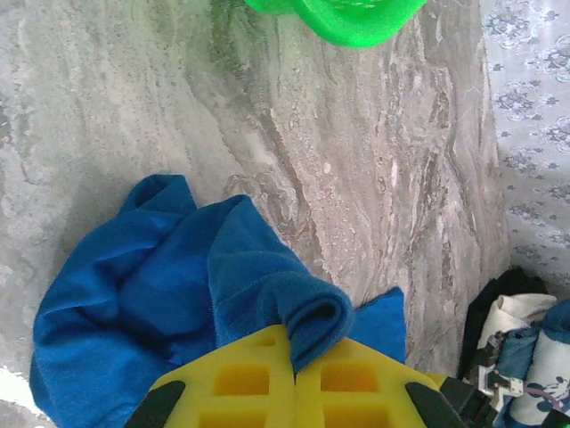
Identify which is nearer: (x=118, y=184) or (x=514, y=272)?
(x=118, y=184)

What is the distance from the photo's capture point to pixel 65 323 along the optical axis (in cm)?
18.0

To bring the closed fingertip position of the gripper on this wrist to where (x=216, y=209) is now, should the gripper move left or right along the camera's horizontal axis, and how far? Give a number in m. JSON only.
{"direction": "left", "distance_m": 0.047}

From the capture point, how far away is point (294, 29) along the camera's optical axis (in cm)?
28.6

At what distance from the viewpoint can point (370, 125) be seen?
371mm

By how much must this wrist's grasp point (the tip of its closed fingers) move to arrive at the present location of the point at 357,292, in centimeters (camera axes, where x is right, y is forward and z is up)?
(8.0, 32.5, -5.8)

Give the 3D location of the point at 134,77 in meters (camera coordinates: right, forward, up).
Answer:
(-0.097, 0.218, 0.086)

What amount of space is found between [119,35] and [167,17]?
0.112 feet

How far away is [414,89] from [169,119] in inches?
11.63

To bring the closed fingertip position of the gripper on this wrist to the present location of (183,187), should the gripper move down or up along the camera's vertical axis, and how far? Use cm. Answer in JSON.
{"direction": "up", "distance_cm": 5.3}

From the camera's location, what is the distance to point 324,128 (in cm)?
32.9

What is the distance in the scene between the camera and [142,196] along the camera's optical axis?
0.741 feet

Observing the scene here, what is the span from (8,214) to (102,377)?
10.5cm

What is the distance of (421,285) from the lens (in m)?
0.518

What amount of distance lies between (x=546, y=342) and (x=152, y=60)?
715 millimetres

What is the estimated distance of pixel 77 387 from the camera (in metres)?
0.187

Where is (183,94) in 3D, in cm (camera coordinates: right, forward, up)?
(-7.3, 24.0, 8.2)

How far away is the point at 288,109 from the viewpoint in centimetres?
29.8

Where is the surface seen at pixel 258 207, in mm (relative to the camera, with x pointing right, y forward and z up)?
(-26, 299, 6)

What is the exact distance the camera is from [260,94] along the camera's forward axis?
0.278 m

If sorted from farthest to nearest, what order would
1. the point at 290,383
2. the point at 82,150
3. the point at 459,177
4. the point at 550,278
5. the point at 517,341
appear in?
the point at 550,278 → the point at 517,341 → the point at 459,177 → the point at 82,150 → the point at 290,383

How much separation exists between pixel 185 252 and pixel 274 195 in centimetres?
11.8

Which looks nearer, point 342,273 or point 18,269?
point 18,269

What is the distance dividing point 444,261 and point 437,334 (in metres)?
0.135

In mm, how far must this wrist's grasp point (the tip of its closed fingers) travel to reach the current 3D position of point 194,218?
139

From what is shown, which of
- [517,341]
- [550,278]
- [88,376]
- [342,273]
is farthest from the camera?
[550,278]

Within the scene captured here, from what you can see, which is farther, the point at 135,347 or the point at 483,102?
the point at 483,102
